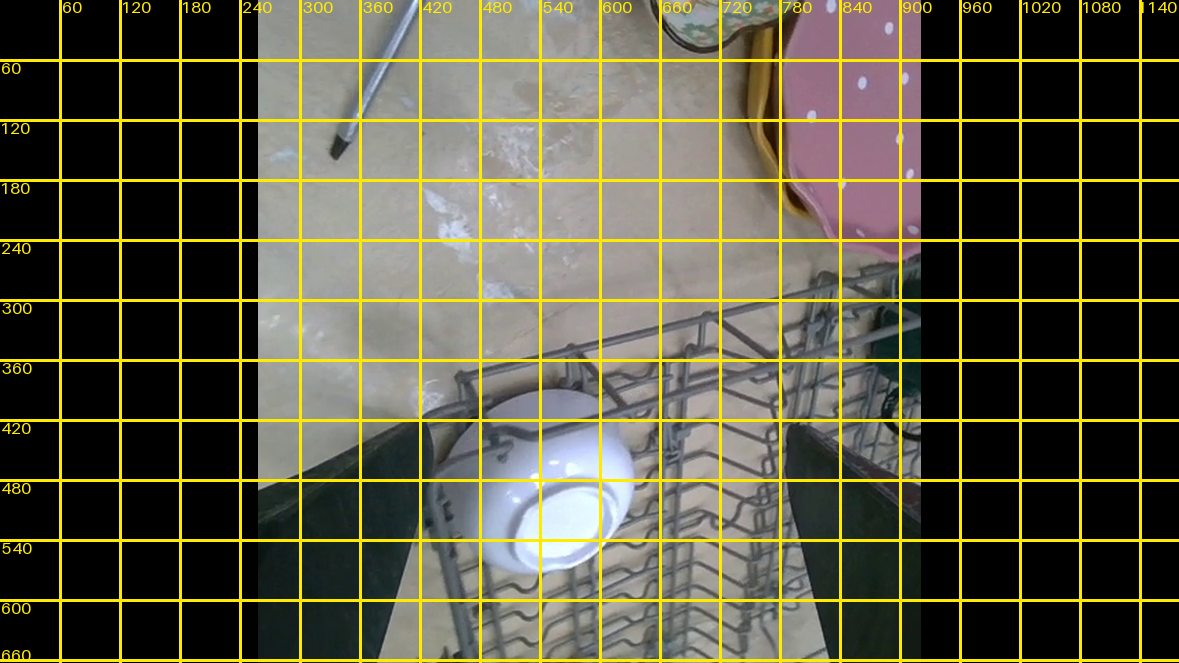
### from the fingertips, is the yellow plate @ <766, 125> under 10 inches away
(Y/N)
Y.

